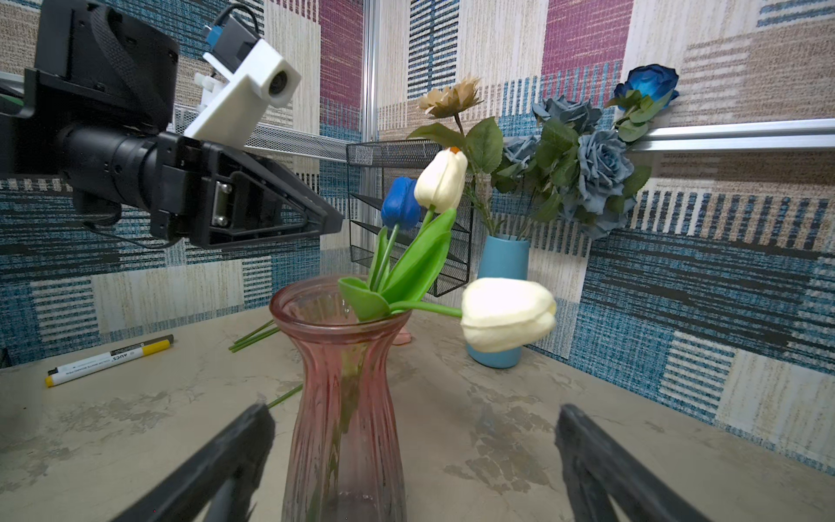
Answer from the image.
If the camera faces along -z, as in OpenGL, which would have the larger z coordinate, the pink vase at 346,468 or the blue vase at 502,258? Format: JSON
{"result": "the pink vase"}
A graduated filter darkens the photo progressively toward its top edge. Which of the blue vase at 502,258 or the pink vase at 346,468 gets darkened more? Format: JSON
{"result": "the blue vase"}
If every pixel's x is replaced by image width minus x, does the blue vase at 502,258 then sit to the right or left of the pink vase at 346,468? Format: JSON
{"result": "left"}
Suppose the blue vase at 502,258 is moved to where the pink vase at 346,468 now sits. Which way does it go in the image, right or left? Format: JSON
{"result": "left"}
